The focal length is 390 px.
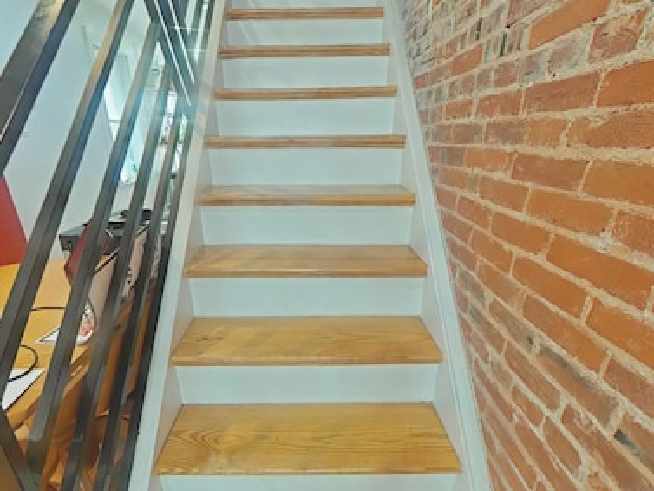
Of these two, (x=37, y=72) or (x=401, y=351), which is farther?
(x=401, y=351)

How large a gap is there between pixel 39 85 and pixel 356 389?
107 centimetres

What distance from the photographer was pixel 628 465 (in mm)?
536

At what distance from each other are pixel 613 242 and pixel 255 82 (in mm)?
1704

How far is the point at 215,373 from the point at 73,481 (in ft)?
1.54

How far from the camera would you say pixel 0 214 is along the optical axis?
2715 millimetres

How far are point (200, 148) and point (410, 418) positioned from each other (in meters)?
1.24

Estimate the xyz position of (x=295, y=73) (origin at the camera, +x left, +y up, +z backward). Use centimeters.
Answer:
(16, 78, -193)

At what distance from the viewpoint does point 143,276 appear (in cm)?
112

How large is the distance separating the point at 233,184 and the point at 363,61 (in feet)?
2.78

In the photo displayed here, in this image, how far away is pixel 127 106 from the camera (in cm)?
111

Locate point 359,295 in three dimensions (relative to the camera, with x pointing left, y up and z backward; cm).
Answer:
(-11, -19, -137)

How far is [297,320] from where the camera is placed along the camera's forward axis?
1349mm

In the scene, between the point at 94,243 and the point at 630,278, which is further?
the point at 94,243

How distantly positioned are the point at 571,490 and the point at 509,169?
0.65m

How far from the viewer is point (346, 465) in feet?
3.27

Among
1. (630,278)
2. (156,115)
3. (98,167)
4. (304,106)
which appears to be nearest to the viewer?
(630,278)

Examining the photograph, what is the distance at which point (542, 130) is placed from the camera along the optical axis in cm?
80

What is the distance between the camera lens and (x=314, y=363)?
3.76 ft

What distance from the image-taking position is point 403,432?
3.63 feet

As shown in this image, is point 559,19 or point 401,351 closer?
point 559,19

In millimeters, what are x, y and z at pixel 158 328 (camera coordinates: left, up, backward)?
(527, -265, -1152)

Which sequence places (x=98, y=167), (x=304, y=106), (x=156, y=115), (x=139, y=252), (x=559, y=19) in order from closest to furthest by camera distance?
(x=559, y=19) → (x=139, y=252) → (x=156, y=115) → (x=304, y=106) → (x=98, y=167)
